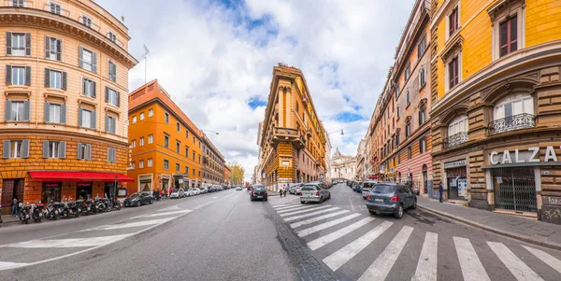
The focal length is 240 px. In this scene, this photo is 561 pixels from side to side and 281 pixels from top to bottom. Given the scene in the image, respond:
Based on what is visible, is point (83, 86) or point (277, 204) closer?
point (277, 204)

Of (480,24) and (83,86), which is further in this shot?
(83,86)

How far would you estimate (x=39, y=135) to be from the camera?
63.0 ft

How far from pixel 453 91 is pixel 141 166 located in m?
38.5

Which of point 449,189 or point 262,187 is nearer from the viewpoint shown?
point 449,189

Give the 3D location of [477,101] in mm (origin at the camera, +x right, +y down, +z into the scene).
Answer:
(11923, -2379, 14594)

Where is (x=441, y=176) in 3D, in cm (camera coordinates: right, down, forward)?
(1251, 283, 1869)

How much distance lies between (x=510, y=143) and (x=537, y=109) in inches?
75.0

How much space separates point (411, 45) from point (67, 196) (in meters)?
36.4

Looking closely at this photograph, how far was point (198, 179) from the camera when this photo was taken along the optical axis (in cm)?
5625

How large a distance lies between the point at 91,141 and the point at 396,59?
3859 centimetres

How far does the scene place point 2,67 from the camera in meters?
18.9

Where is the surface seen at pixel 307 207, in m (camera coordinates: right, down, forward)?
(1.73, 4.37, 15.62)

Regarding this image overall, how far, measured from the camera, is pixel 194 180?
52156 mm

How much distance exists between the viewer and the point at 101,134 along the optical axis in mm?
23188

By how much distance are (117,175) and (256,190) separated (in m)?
13.3

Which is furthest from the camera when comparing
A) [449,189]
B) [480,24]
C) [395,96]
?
[395,96]

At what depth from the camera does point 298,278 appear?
4492 millimetres

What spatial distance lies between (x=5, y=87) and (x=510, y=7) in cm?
3417

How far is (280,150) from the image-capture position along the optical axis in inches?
1347

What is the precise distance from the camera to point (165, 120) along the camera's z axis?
37.8 m

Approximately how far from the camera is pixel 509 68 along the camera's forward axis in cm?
1238

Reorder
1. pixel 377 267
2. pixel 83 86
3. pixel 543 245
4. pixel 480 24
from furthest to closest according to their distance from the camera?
pixel 83 86 → pixel 480 24 → pixel 543 245 → pixel 377 267
